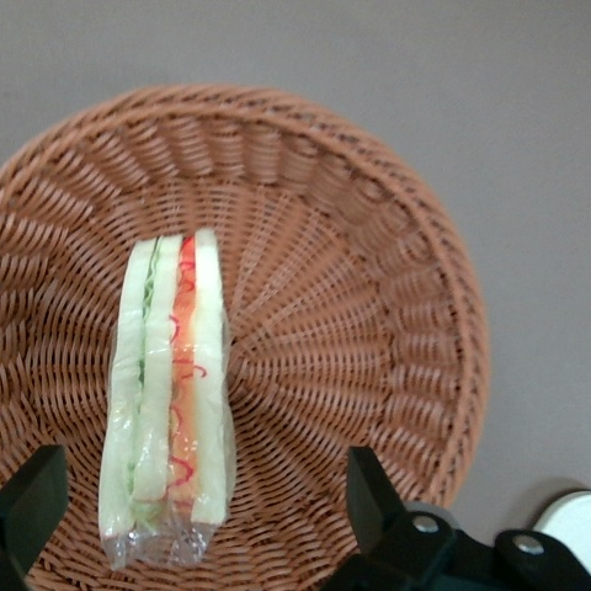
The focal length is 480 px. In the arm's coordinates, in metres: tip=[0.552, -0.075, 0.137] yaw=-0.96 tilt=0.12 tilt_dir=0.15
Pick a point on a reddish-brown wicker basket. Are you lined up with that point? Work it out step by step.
Reddish-brown wicker basket: pixel (366, 283)
Spot straight below the gripper: (211, 427)
Gap right in the image ≈ 0.092 m
Gap up in the image ≈ 0.054 m
Image right, in the arm's axes = (cos(yaw), sin(yaw)) = (cos(-0.96), sin(-0.96)) = (0.574, -0.819)
Image up, in the arm's axes = (-sin(yaw), cos(yaw)) = (0.819, 0.574)
Move = gap right · image right + gap up · image up = 0.092 · (0.574, -0.819) + 0.054 · (0.819, 0.574) = (0.097, -0.044) m
New position = tip + move = (0.552, -0.075) + (0.097, -0.044) = (0.649, -0.119) m
Distance to move = √(0.097² + (-0.044)²) = 0.107 m
Lined up (within 0.02 m)? 0.107 ≥ 0.02, so no
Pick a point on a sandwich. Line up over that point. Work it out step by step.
Sandwich: pixel (166, 383)
Spot straight below the gripper: (211, 427)
Gap right in the image ≈ -0.018 m
Gap up in the image ≈ 0.016 m
Image right, in the arm's axes = (cos(yaw), sin(yaw)) = (cos(-0.96), sin(-0.96)) = (0.574, -0.819)
Image up, in the arm's axes = (-sin(yaw), cos(yaw)) = (0.819, 0.574)
Move = gap right · image right + gap up · image up = -0.018 · (0.574, -0.819) + 0.016 · (0.819, 0.574) = (0.003, 0.024) m
New position = tip + move = (0.552, -0.075) + (0.003, 0.024) = (0.555, -0.051) m
Distance to move = √(0.003² + 0.024²) = 0.024 m
Lined up already (within 0.02 m)? 0.024 ≥ 0.02, so no
